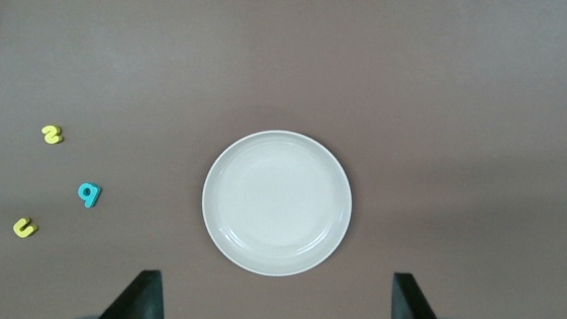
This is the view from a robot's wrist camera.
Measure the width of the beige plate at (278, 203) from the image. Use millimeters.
200 mm.
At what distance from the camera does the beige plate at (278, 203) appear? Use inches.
21.2 in.
